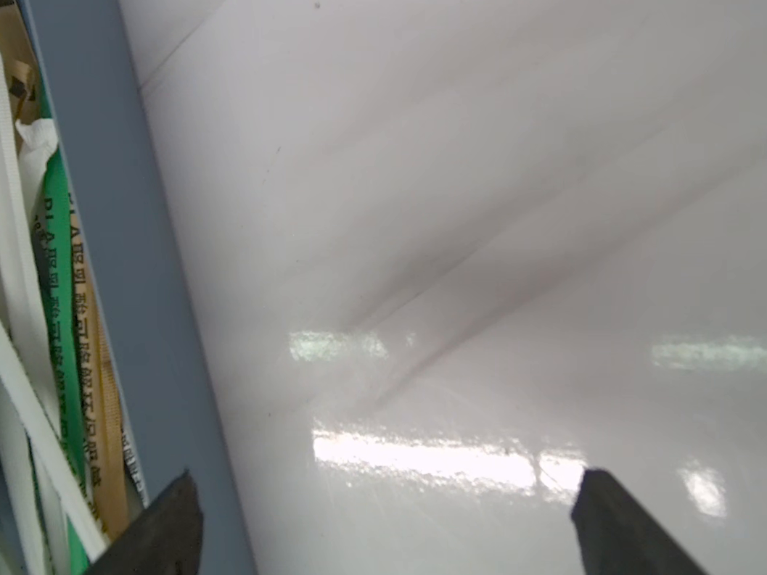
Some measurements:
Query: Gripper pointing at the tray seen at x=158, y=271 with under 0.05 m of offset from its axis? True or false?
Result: False
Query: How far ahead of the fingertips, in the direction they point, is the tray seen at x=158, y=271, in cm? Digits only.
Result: 7.2
